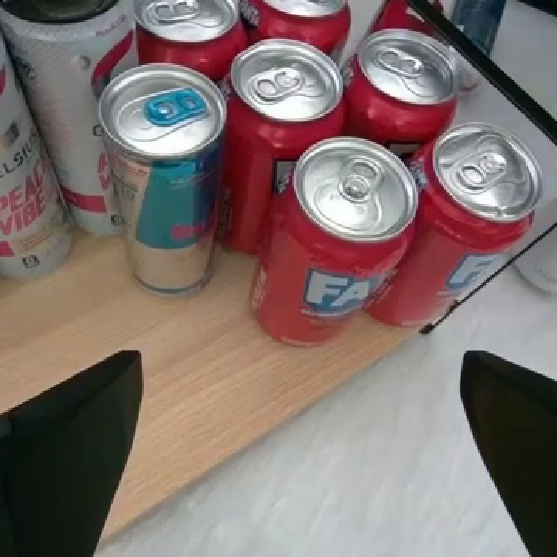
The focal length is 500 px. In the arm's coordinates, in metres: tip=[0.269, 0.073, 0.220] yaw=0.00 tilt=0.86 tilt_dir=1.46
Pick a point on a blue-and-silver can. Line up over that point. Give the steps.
Blue-and-silver can: at (164, 177)
Spot straight below the gripper: (223, 490)
Error right in the picture: about -0.039 m
Error up in the picture: about 0.100 m
Picture right, in the arm's axes = (cos(yaw), sin(yaw)) = (cos(0.00), sin(0.00)) = (1.000, 0.000)
Picture up, in the arm's axes = (-sin(yaw), cos(yaw)) = (0.000, 1.000)
Move = error right * picture right + error up * picture up = -0.039 * (1.000, 0.000) + 0.100 * (0.000, 1.000) = (-0.039, 0.100) m
New position = tip + move = (0.269, 0.073) + (-0.039, 0.100) = (0.230, 0.173) m
Length of the move = sqrt((-0.039)^2 + 0.100^2) = 0.107 m
Lined up before moving (within 0.02 m)? 0.107 >= 0.02, so no
